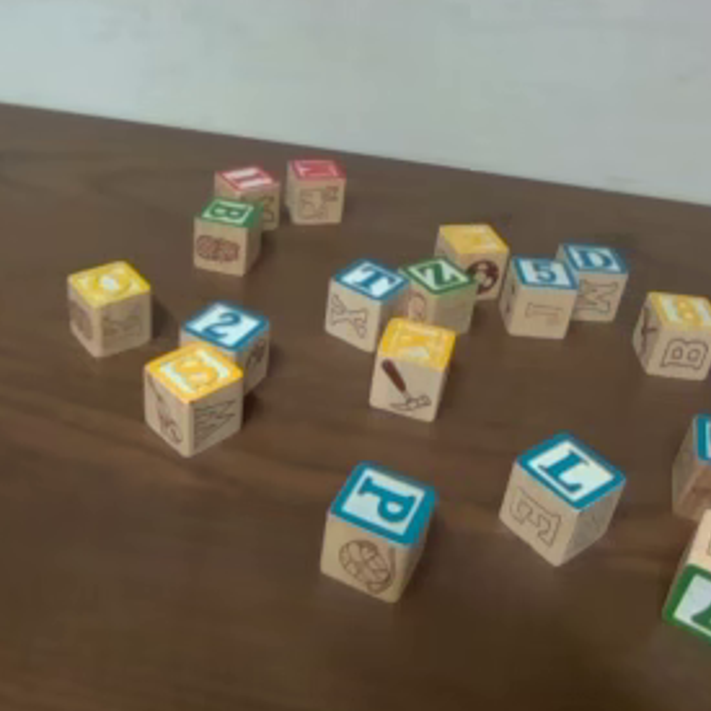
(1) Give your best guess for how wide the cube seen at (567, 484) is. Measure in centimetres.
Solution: 4.3 cm
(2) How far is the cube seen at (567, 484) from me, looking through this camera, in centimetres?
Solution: 30.2 cm
